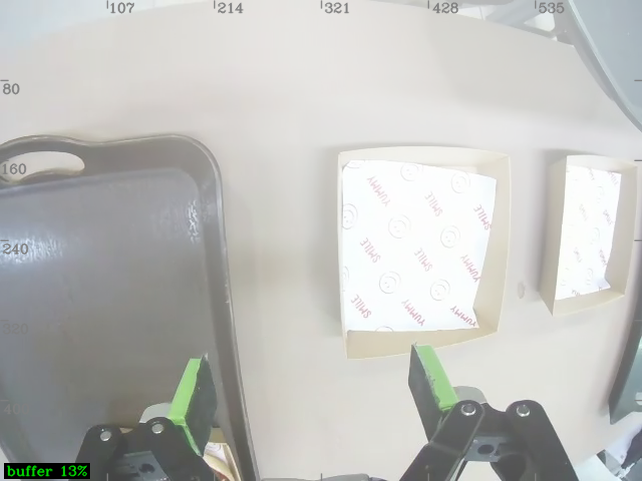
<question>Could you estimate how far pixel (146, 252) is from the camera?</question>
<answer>0.239 m</answer>
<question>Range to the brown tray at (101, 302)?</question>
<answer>0.240 m</answer>
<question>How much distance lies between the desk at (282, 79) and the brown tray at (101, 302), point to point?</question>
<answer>0.212 m</answer>
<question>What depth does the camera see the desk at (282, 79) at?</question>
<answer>0.234 m</answer>
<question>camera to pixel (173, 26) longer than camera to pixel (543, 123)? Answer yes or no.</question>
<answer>no</answer>
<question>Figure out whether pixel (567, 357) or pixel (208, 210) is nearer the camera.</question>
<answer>pixel (208, 210)</answer>
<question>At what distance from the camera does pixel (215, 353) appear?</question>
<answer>0.261 m</answer>
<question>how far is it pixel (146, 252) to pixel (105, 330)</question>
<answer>0.076 m</answer>
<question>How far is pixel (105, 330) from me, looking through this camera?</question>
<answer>0.244 m</answer>
